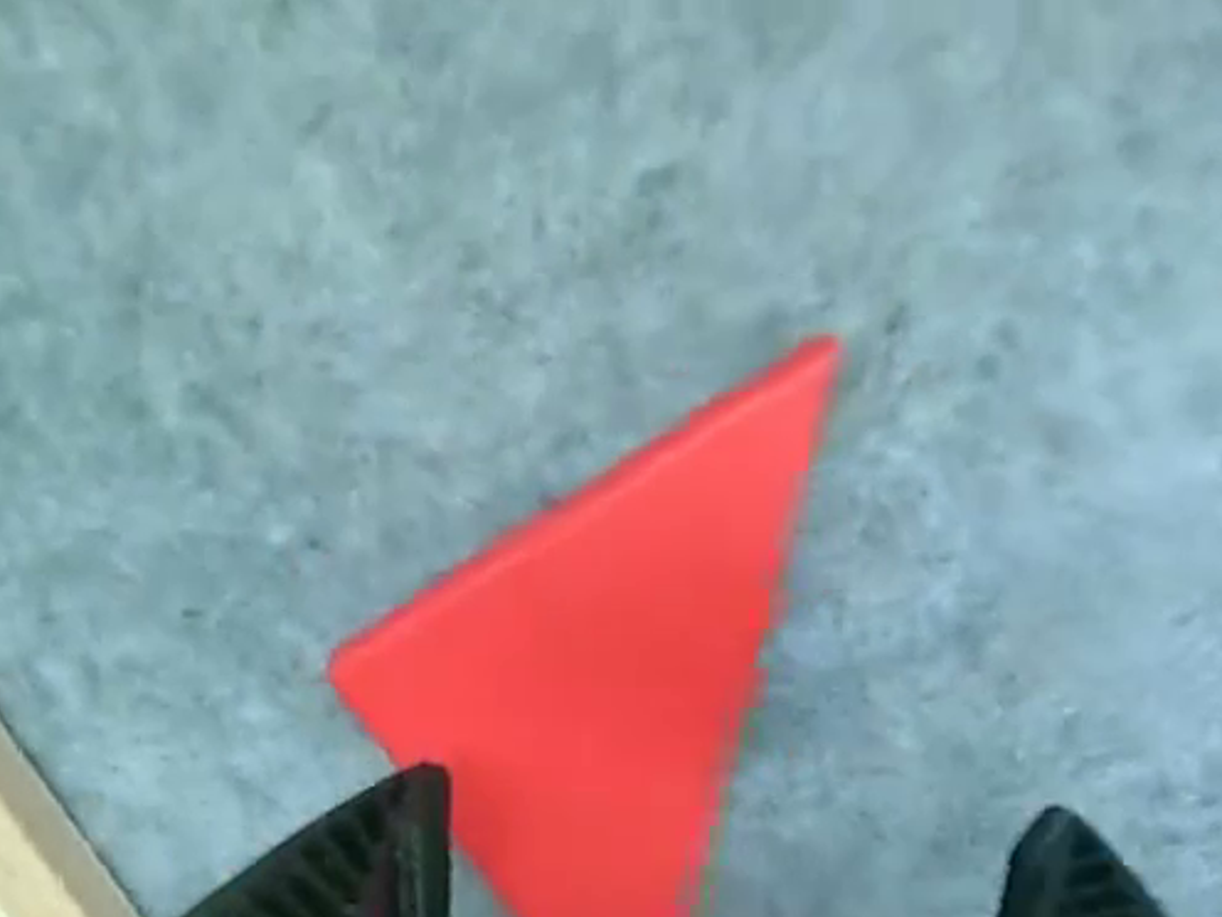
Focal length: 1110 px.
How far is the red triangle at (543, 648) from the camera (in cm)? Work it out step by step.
Physical span: about 4.5 cm
Endpoints: (397, 609), (749, 703)
Span in the image = sqrt((749 - 397)^2 + (703 - 609)^2) = 364 px
Distance = focal length * physical span / span in the image = 1110 * 4.5 / 364 = 13.7 cm
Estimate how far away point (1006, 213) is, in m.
0.12
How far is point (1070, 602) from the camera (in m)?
0.13
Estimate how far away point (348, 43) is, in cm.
11.8
